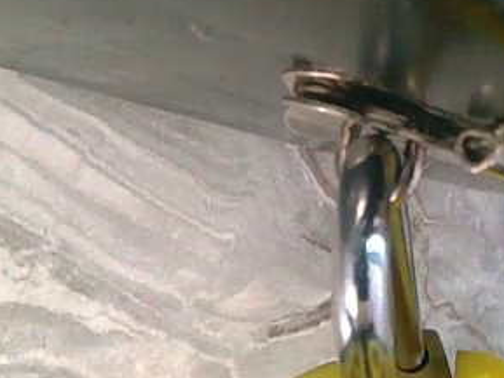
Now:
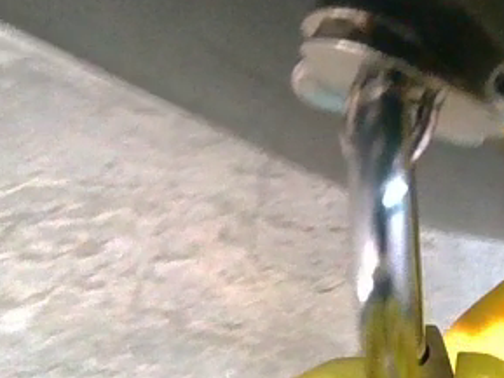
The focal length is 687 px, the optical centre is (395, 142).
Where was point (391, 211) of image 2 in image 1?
moved
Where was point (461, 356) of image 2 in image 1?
on the gripper
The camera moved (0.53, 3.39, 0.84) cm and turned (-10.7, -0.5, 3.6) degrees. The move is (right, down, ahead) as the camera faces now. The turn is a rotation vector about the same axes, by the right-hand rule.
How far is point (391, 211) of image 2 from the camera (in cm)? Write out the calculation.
Match in image 1: it moved, so can't triangulate
Depth by eye ≈ 6.1 cm
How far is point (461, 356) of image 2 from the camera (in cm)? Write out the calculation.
Match in image 1: it moves with the camera, so can't triangulate
Depth by eye ≈ 8.8 cm
